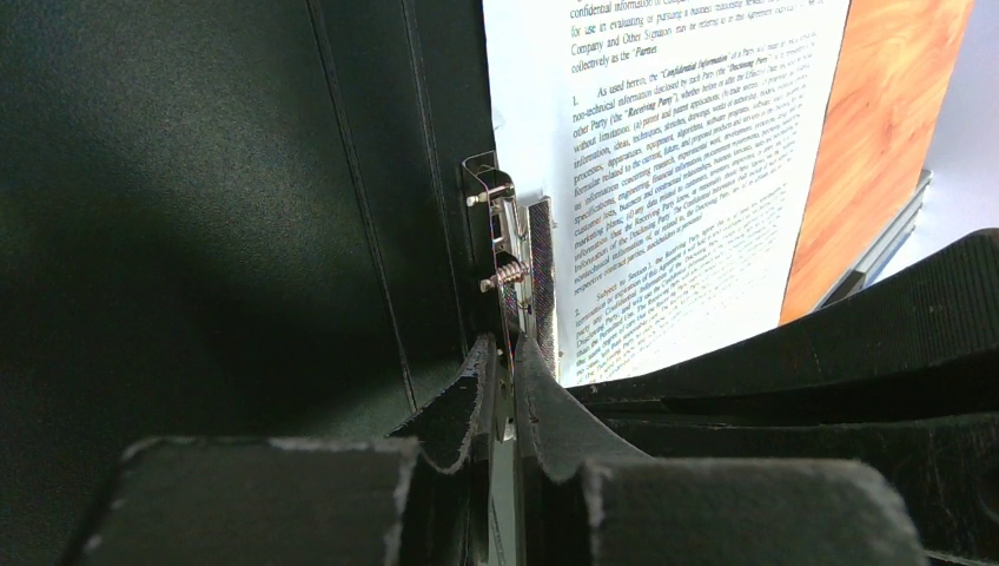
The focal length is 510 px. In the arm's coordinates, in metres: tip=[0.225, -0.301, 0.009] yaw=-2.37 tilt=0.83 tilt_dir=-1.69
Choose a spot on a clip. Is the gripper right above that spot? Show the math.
Clip: at (514, 254)
Spot straight below the gripper: (492, 339)
Offset right in the picture ≈ 0.003 m
Offset up in the picture ≈ 0.028 m
Picture right, in the arm's axes = (cos(yaw), sin(yaw)) = (cos(-2.37), sin(-2.37)) = (-0.717, -0.697)
Picture up, in the arm's axes = (-sin(yaw), cos(yaw)) = (0.697, -0.717)
Move = offset right × picture right + offset up × picture up = 0.003 × (-0.717, -0.697) + 0.028 × (0.697, -0.717) = (0.017, -0.022) m
New position = tip + move = (0.225, -0.301) + (0.017, -0.022) = (0.242, -0.323) m
Distance to move = √(0.017² + (-0.022)²) = 0.028 m
Lined up (within 0.02 m)? 0.028 ≥ 0.02, so no
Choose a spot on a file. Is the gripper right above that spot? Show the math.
File: at (672, 152)
Spot straight below the gripper: (492, 339)
Offset right in the picture ≈ 0.083 m
Offset up in the picture ≈ 0.048 m
Picture right, in the arm's axes = (cos(yaw), sin(yaw)) = (cos(-2.37), sin(-2.37)) = (-0.717, -0.697)
Picture up, in the arm's axes = (-sin(yaw), cos(yaw)) = (0.697, -0.717)
Move = offset right × picture right + offset up × picture up = 0.083 × (-0.717, -0.697) + 0.048 × (0.697, -0.717) = (-0.026, -0.092) m
New position = tip + move = (0.225, -0.301) + (-0.026, -0.092) = (0.199, -0.393) m
Distance to move = √((-0.026)² + (-0.092)²) = 0.096 m
Lined up (within 0.02 m)? 0.096 ≥ 0.02, so no
